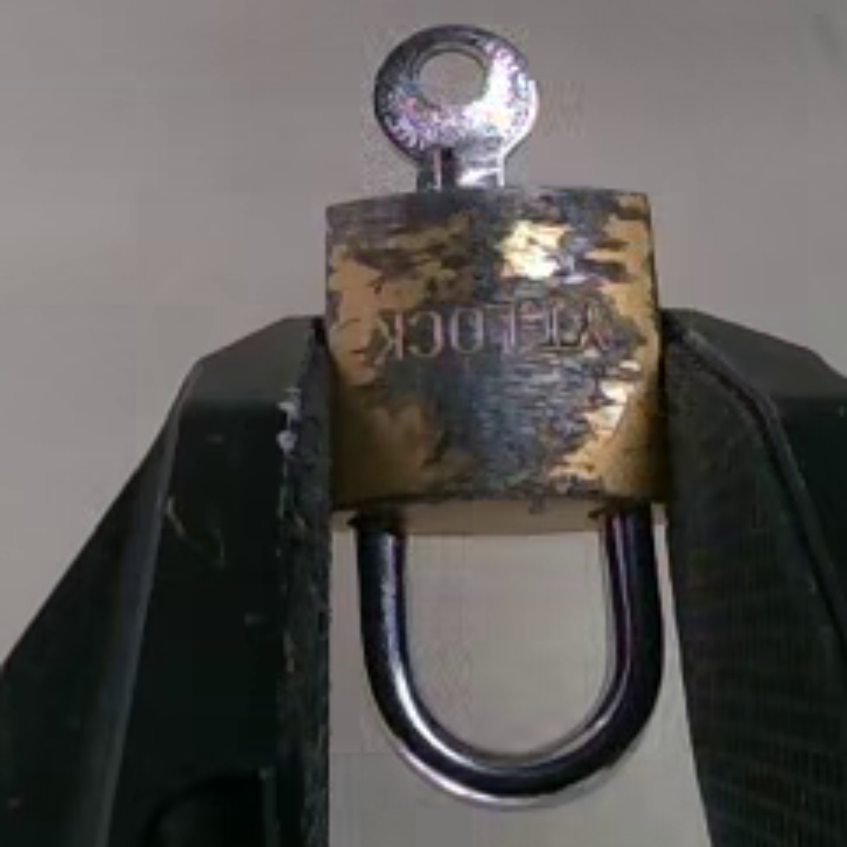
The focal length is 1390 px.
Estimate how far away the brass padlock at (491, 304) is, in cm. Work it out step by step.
True size ≈ 5.3 cm
Edges: (481, 31), (512, 804)
Size in pixels = sqrt((512 - 481)^2 + (804 - 31)^2) = 774 px
Distance from the camera = focal length * true size / size in pixels = 1390 * 5.3 / 774 = 9.5 cm
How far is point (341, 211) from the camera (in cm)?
9.8
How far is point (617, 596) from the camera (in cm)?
9.2
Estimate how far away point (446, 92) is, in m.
0.100
